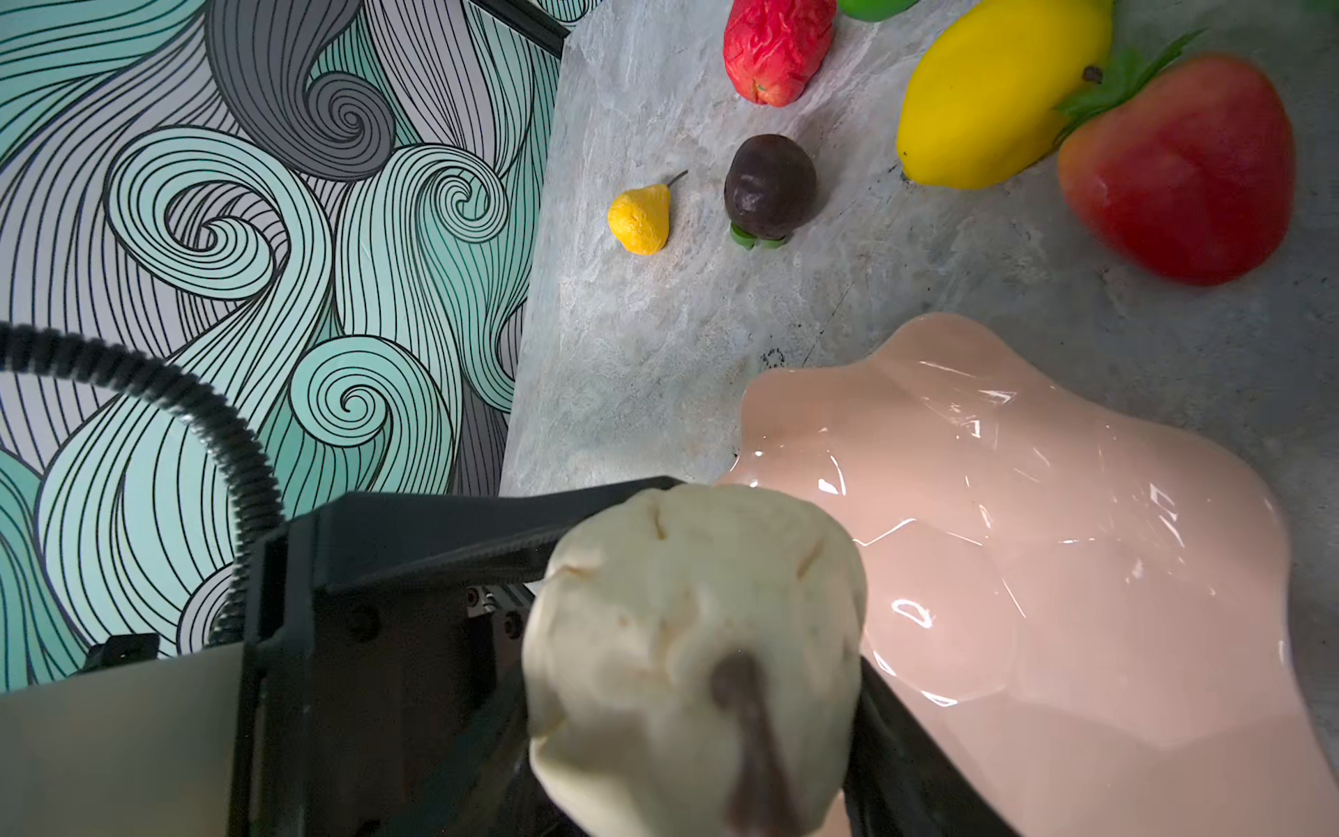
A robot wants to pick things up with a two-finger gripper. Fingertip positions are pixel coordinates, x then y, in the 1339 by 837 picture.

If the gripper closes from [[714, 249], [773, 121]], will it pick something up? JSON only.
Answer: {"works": false, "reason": "slips"}

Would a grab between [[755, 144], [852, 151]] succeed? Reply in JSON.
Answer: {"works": false, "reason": "slips"}

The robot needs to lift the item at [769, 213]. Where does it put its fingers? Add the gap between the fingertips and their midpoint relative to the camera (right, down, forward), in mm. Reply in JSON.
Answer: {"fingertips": [[759, 258], [785, 128]], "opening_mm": 82, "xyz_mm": [57, -138, 317]}

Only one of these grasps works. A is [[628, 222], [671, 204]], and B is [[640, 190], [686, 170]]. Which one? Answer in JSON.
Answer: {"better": "A", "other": "slips"}

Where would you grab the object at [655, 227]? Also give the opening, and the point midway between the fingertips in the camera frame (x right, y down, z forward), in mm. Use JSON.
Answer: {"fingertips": [[640, 265], [655, 175]], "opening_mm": 78, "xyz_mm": [-38, -166, 434]}

